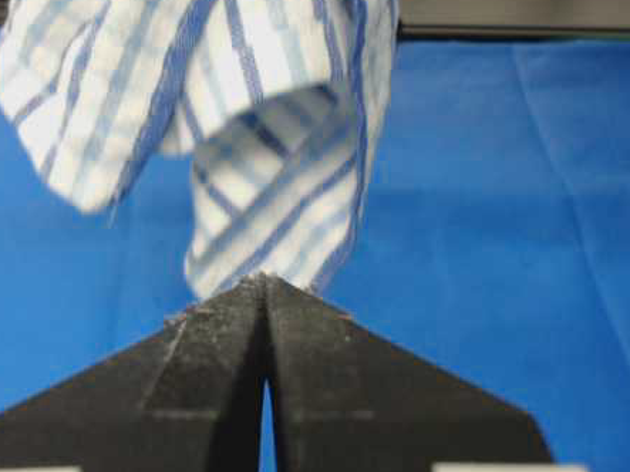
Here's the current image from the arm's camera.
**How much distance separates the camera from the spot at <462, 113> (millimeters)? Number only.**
677

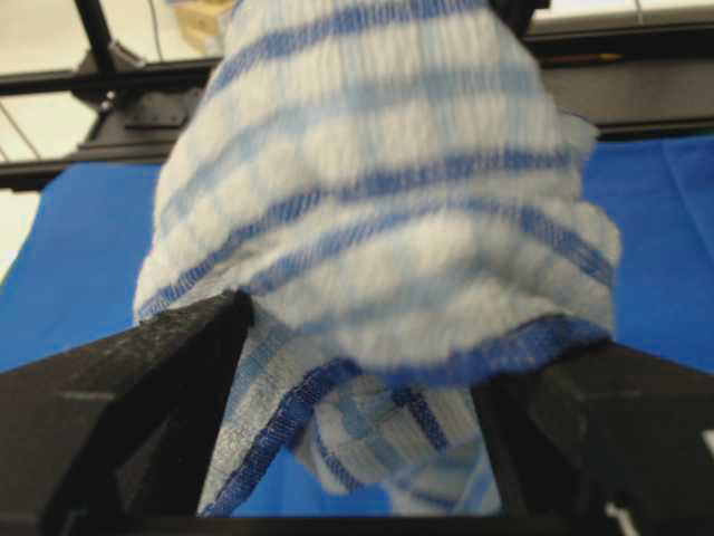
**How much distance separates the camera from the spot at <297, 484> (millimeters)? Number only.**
385

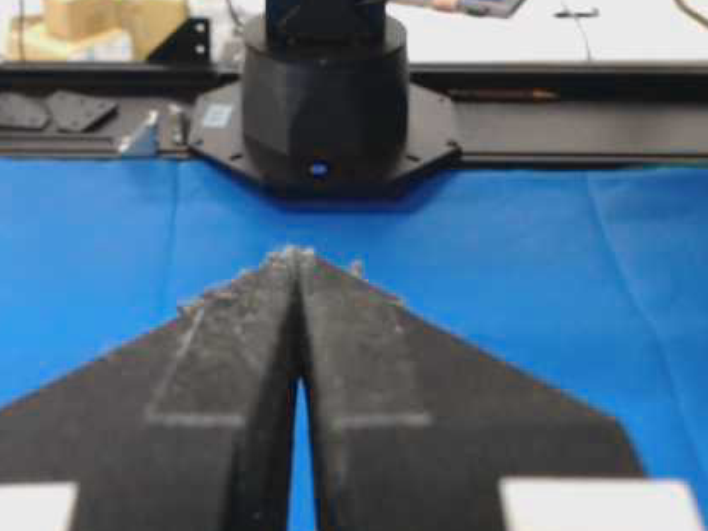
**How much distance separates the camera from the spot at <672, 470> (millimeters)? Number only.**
542

